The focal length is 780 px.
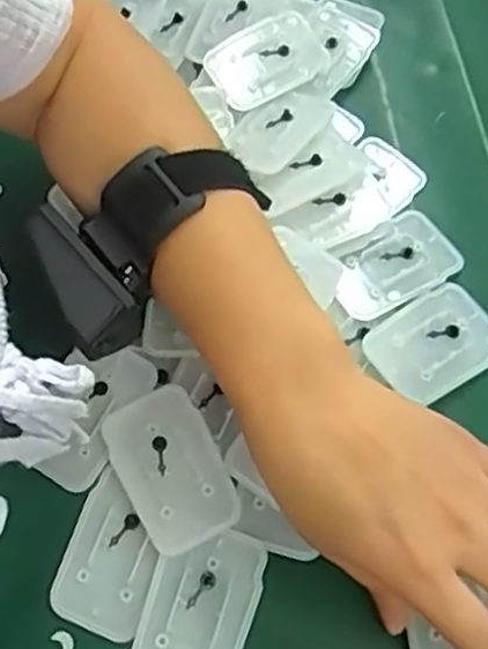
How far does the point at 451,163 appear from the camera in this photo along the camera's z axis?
0.442m

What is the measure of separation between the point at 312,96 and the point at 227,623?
10.81 inches

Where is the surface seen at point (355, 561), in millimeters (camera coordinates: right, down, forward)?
(40, 86, 300)

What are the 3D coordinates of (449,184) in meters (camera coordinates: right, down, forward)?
(0.115, -0.080, 0.438)

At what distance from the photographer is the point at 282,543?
0.359 metres

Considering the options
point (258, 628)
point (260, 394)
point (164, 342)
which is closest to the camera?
point (260, 394)

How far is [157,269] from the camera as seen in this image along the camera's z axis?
12.46 inches

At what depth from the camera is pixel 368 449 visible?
296 mm

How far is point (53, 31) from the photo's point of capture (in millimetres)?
302

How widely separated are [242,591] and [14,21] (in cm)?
25.7

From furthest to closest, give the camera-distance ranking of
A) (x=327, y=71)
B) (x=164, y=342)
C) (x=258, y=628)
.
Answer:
1. (x=327, y=71)
2. (x=164, y=342)
3. (x=258, y=628)

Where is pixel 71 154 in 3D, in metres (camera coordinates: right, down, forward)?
(-0.075, -0.074, 0.327)

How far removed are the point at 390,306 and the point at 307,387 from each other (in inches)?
4.55

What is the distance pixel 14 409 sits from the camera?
0.243 m

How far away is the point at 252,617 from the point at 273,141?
0.764 ft

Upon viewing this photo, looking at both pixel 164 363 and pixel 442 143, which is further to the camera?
pixel 442 143

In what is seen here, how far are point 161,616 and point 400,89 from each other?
1.041 feet

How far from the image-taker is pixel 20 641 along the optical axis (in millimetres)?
344

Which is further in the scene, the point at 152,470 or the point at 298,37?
the point at 298,37

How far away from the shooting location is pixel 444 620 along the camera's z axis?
29.3 centimetres

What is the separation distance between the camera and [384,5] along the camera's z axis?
0.473 meters

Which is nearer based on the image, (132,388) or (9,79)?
(9,79)

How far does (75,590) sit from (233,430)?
9.9cm
